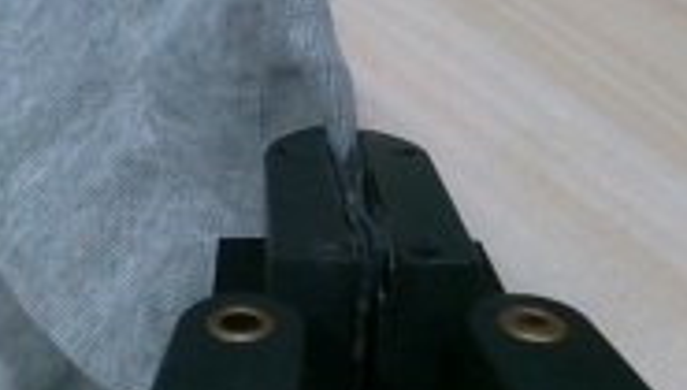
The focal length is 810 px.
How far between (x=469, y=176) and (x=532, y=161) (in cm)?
1.5

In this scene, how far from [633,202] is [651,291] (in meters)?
0.021

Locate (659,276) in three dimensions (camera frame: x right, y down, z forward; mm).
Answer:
(67, 17, 180)

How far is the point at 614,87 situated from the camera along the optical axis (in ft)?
0.666

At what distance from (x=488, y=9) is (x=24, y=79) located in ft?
0.406

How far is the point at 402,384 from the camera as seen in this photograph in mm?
74

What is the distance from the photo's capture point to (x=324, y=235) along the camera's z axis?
0.075m

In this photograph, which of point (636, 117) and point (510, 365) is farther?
point (636, 117)

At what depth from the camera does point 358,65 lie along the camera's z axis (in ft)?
0.677

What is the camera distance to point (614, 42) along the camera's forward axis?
20.9 cm

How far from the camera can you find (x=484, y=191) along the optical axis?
0.190 m

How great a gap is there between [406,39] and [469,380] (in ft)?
0.498

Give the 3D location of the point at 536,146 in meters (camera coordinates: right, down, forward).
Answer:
(0.045, -0.012, 0.195)

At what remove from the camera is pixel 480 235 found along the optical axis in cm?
18.4

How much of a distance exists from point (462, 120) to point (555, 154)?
0.023m

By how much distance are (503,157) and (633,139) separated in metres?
0.031

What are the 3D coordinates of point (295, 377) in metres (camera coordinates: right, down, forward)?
(-0.004, 0.014, 0.062)

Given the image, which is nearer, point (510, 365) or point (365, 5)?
point (510, 365)

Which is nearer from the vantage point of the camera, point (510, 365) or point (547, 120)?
point (510, 365)

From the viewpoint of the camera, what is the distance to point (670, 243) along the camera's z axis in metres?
0.183

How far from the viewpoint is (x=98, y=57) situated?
0.141 metres
